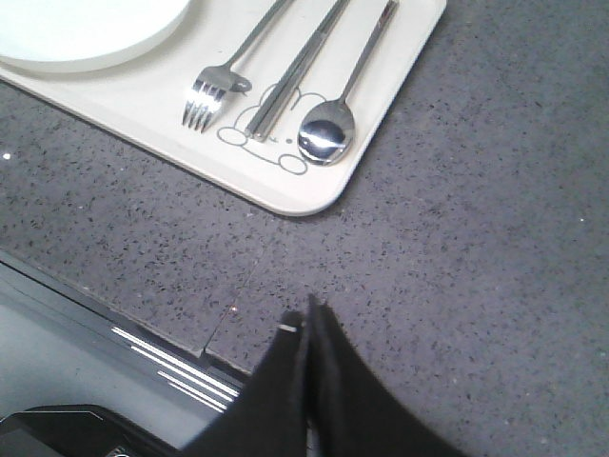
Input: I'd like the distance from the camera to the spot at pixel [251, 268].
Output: Approximately 10.9 in.
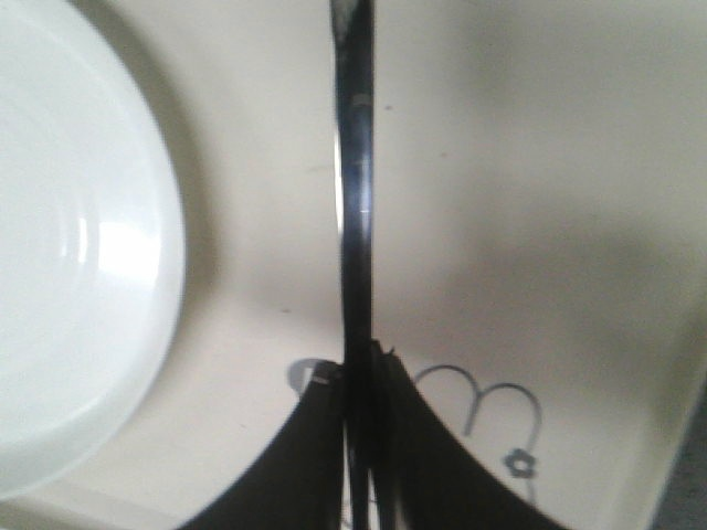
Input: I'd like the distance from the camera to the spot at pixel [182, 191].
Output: Approximately 7.3 in.
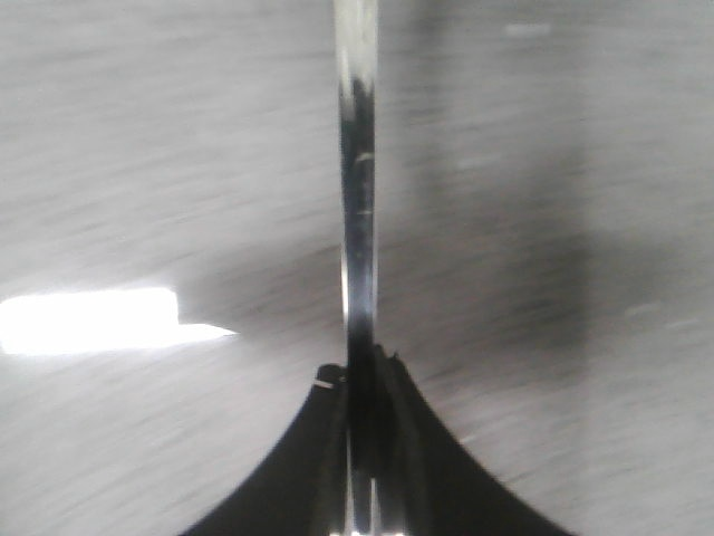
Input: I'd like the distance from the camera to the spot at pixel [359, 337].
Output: Approximately 4.6 in.
